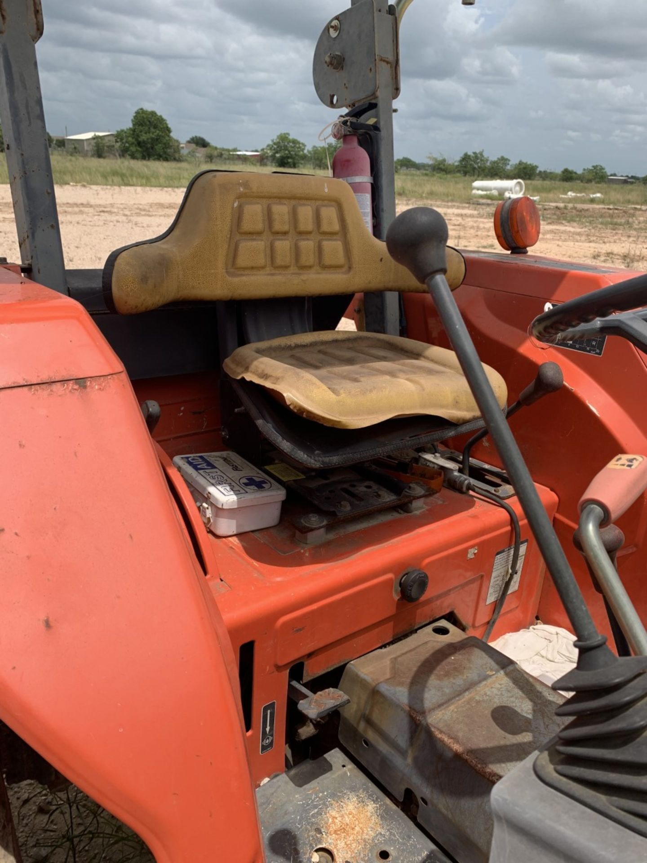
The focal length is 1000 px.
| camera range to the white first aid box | 1.43 metres. |
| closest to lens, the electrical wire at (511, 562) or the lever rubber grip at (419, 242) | The lever rubber grip. |
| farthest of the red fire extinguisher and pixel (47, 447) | The red fire extinguisher. |
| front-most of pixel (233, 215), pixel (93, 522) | Pixel (93, 522). |
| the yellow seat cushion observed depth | 1.52 metres. |
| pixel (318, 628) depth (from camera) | 1.32 metres. |
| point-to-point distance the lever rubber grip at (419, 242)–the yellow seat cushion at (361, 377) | 0.57 metres. |
